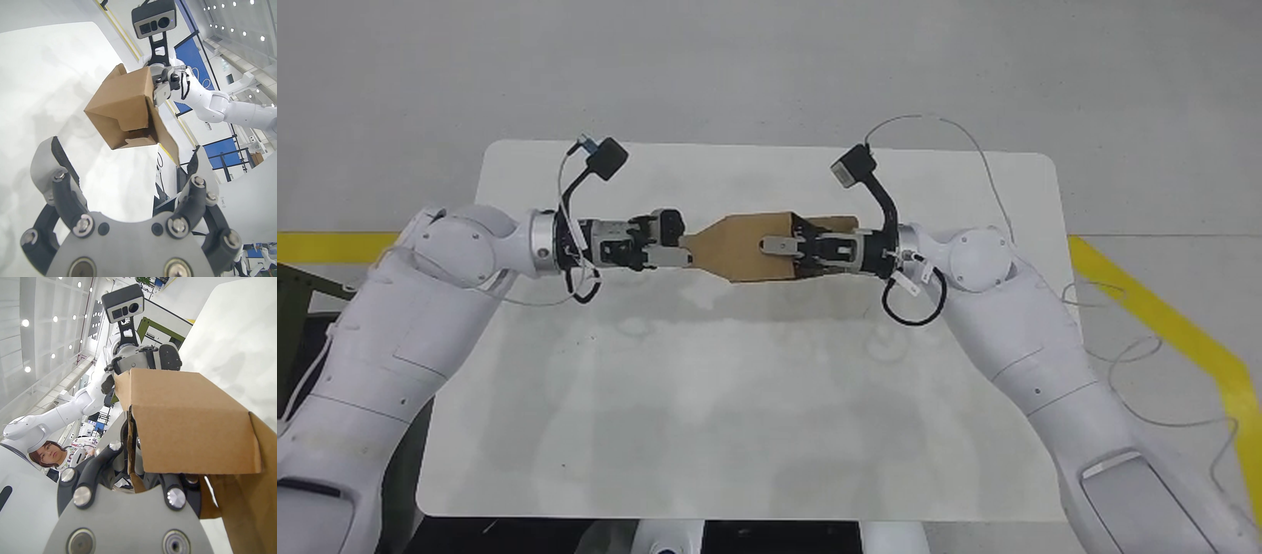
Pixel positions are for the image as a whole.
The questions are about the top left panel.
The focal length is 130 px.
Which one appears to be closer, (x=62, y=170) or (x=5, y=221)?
(x=62, y=170)

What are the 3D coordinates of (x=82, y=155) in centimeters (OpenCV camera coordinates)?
(-12.4, 3.8, 27.4)

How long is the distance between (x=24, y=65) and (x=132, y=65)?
8.098 ft

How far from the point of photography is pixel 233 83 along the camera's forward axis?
475.9 centimetres

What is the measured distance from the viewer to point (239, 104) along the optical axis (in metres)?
0.468

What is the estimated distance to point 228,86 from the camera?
189.99 inches

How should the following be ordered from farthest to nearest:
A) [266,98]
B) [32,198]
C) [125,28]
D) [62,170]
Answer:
1. [266,98]
2. [125,28]
3. [32,198]
4. [62,170]

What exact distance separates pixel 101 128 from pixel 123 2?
10.275 ft

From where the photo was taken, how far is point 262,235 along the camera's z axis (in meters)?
0.334

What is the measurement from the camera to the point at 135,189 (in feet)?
1.267

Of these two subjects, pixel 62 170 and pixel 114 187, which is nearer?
pixel 62 170

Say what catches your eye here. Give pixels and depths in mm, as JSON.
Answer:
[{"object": "carton", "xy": [120, 109], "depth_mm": 140}]

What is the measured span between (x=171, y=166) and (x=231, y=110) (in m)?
1.821

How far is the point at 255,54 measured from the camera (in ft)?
14.420

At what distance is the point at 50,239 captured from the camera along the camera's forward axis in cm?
6.2

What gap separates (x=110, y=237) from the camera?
0.051 meters

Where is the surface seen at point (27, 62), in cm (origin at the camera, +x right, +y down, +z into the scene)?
(-22.8, -15.7, 23.4)

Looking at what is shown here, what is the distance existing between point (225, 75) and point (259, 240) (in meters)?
6.346
